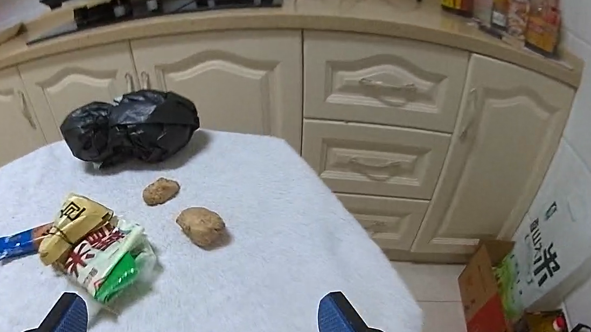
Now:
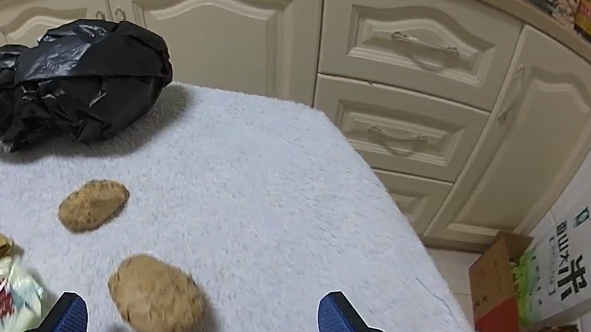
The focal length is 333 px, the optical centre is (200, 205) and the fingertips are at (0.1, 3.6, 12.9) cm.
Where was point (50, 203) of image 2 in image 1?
[133, 194]
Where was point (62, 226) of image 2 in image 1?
[144, 202]
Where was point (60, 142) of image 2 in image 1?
[132, 162]
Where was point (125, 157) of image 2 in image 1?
[175, 170]
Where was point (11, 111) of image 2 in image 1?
[105, 142]
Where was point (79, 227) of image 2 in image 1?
[154, 201]
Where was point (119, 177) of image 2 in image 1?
[173, 178]
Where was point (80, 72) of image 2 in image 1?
[152, 121]
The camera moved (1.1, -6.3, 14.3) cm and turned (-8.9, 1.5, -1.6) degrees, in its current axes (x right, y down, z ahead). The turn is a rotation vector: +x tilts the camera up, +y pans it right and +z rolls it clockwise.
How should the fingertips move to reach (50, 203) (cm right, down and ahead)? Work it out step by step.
Match in image 1: (133, 194)
Lens distortion: too large to triangulate
Estimated depth ≈ 17.5 cm
Right of the camera ≈ -8.5 cm
Down from the camera ≈ -0.1 cm
Offset = (right, down, depth) − fingertips = (-8.5, -0.1, 17.5) − (0.1, 3.6, 12.9) = (-8.6, -3.7, 4.6) cm
Between the fingers? no
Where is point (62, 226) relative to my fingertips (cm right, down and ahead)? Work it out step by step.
Match in image 1: (144, 202)
Lens distortion: small
Corrected for the turn = (144, 202) rotated by (8.9, -1.5, 1.6) degrees = (135, 148)
Shift in y = 148 − 226 = -78 px
Pixels from centre = 148 − 205 = -57 px
Depth = (focal length × move down − pixels from centre × move ahead) ÷ shift = (333 × (-6.3) − (-57) × 14.3) ÷ (-78) = (-2097.9 − (-815.1)) ÷ (-78) = -1282.8 ÷ (-78) = 16.4 cm
Right of the camera ≈ -7.2 cm
Down from the camera ≈ 1.1 cm
Offset = (right, down, depth) − fingertips = (-7.2, 1.1, 16.4) − (0.1, 3.6, 12.9) = (-7.3, -2.5, 3.5) cm
Between the fingers? no
